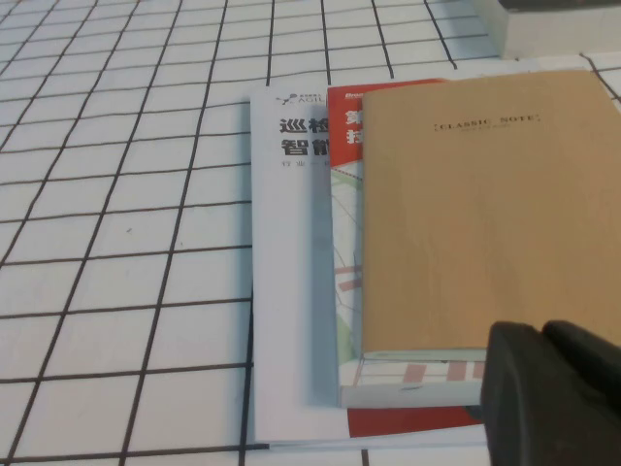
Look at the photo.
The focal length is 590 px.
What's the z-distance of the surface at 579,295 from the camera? 25.8 centimeters
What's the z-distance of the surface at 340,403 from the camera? 26.0 centimeters
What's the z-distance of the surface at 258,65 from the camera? 53.0 centimeters
